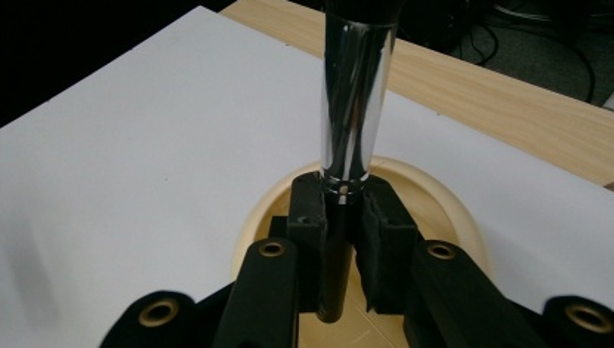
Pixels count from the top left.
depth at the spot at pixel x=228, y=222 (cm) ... 25.6
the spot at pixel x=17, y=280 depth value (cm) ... 26.6
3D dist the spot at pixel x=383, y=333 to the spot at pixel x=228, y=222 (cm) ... 13.9
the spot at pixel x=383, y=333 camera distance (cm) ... 18.1
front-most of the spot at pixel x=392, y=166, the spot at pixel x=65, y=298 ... spot at pixel x=392, y=166
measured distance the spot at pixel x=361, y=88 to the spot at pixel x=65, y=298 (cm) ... 29.1
